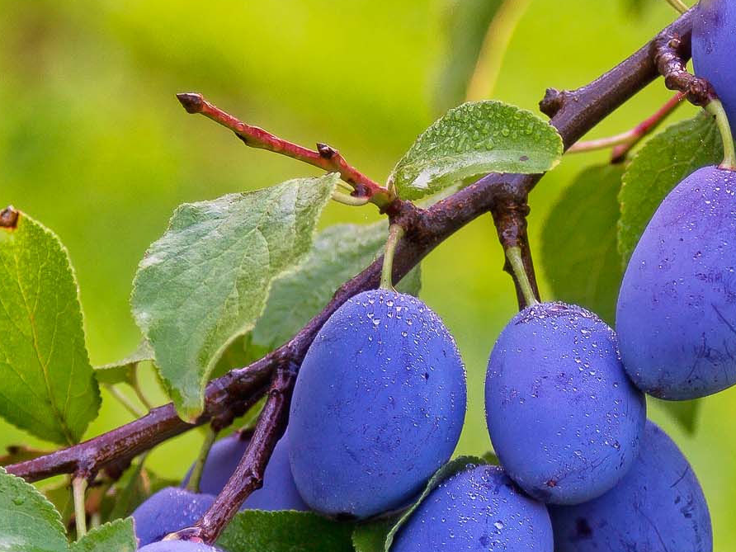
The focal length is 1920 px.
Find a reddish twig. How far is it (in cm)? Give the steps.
Pixel: (290, 149)
Edge pixels: (178, 96), (393, 197)
Apparent span = sqrt((393 - 178)^2 + (197 - 96)^2) = 238 px
Physical span: about 4.1 cm
Depth = focal length * physical span / apparent span = 1920 * 4.1 / 238 = 33.1 cm
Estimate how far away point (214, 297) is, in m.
0.316
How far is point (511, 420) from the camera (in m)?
0.338
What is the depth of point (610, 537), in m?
0.361
